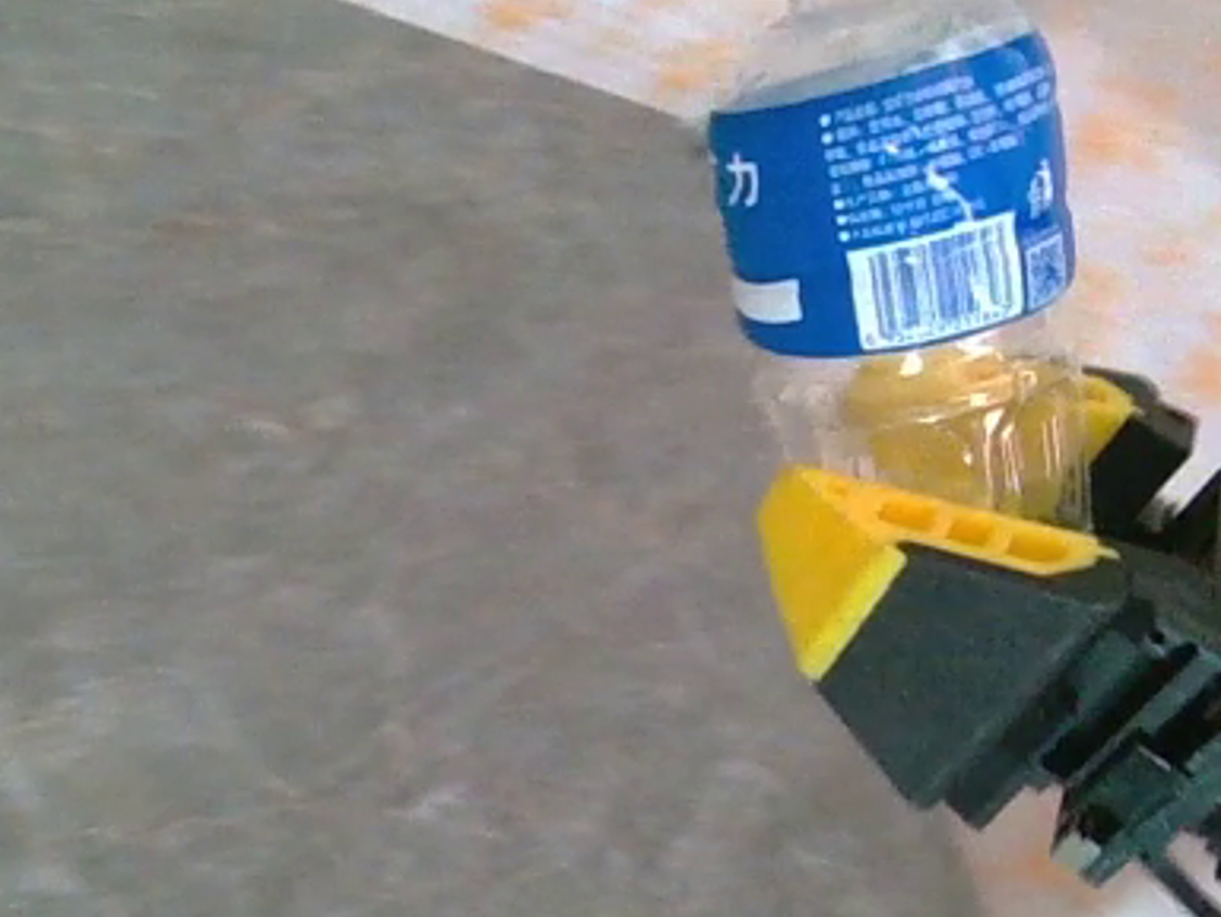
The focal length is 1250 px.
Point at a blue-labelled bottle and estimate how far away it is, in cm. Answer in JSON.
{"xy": [889, 122], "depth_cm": 20.9}
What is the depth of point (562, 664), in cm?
52.5
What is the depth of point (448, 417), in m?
0.528
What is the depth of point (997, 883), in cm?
71.9
